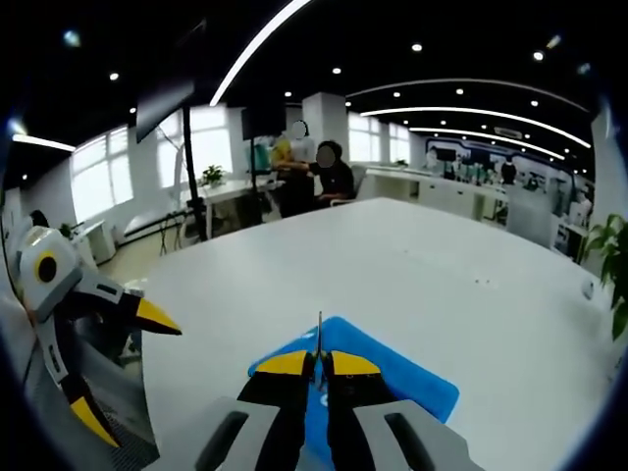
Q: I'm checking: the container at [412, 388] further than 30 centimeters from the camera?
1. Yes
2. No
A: 2
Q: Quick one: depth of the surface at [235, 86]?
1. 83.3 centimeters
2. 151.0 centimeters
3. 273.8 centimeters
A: 3
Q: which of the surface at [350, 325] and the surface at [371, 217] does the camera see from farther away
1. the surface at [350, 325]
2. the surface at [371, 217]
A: 2
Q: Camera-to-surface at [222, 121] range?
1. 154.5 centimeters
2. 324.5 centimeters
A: 2
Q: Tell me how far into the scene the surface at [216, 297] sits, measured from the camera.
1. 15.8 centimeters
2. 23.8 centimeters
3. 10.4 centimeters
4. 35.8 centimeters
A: 4
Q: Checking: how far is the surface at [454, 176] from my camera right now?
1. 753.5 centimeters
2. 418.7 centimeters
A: 2
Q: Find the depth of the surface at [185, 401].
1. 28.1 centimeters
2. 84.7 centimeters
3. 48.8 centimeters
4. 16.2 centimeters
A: 4
